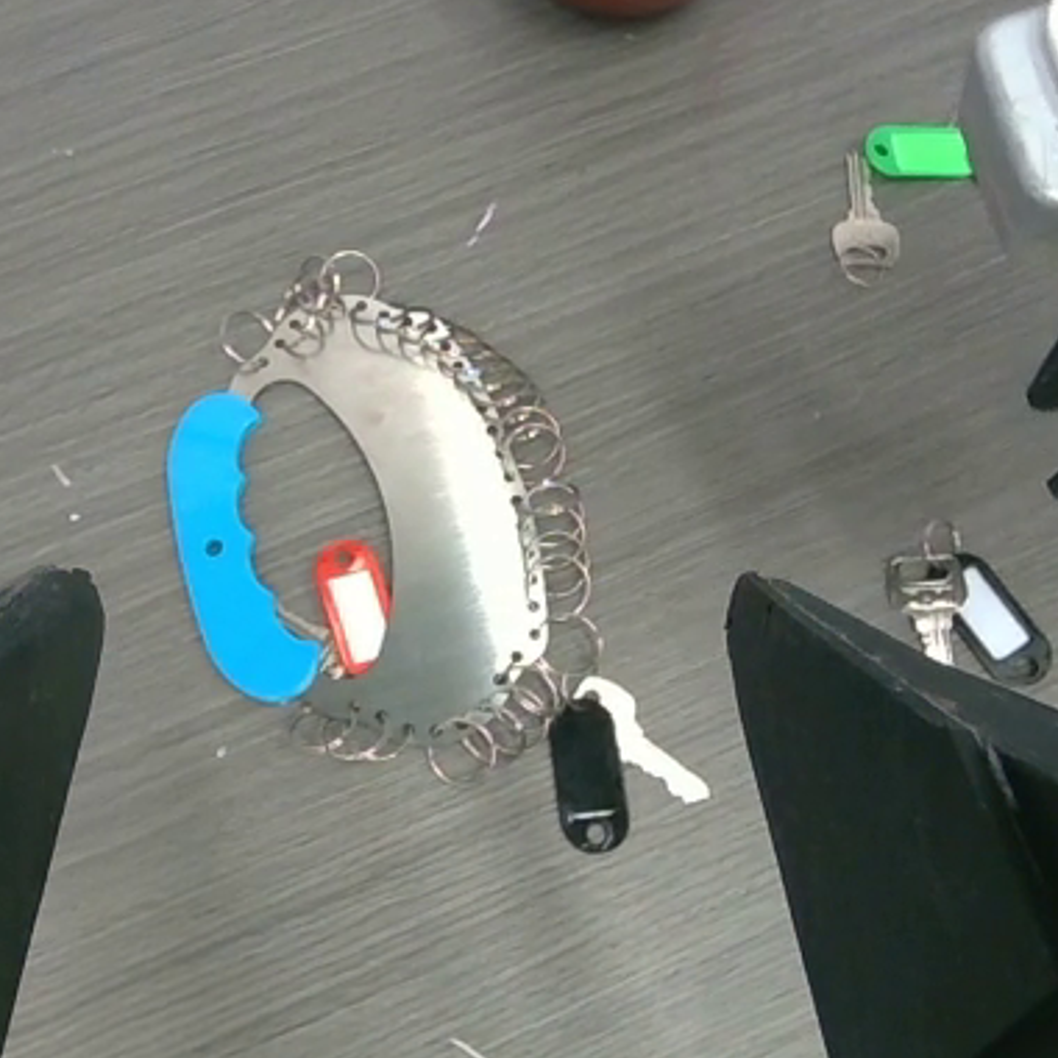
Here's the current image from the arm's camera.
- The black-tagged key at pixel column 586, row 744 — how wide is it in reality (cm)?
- 2.1 centimetres
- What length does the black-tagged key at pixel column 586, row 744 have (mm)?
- 46 millimetres
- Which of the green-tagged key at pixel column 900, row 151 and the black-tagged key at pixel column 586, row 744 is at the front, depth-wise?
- the black-tagged key
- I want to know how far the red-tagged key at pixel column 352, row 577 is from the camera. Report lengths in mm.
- 374 millimetres
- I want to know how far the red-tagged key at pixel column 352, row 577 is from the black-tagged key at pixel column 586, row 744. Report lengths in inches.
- 3.7 inches
